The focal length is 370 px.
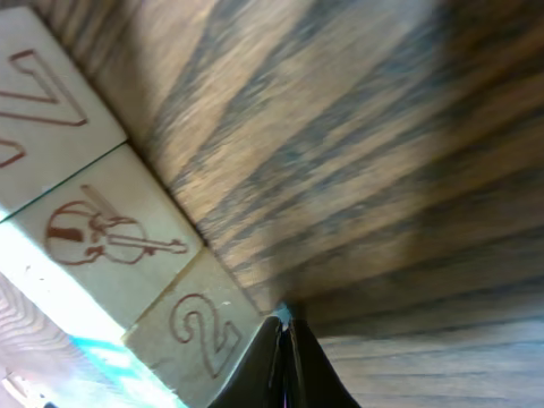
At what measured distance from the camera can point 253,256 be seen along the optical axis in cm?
8.9

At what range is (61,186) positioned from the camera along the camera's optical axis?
7.2 centimetres

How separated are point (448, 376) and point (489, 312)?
25mm

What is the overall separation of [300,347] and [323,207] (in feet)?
0.10

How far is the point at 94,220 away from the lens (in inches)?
2.99

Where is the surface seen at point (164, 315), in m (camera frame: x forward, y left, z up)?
(0.083, 0.024, -0.025)

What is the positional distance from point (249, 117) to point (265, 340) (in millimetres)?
46

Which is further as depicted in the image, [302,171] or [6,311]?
[6,311]

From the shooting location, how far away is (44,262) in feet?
0.23

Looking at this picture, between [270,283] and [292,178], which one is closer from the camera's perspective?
[292,178]

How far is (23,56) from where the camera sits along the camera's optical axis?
7.1 cm

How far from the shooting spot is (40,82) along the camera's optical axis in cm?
7.2

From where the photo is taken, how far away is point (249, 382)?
61 millimetres

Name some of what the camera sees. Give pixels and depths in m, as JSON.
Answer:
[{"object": "violin block", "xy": [100, 231], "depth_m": 0.076}]

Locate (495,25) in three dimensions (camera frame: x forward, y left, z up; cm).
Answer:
(4.0, -2.5, 2.0)

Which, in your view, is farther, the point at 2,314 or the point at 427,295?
the point at 2,314

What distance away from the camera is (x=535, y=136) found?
45mm
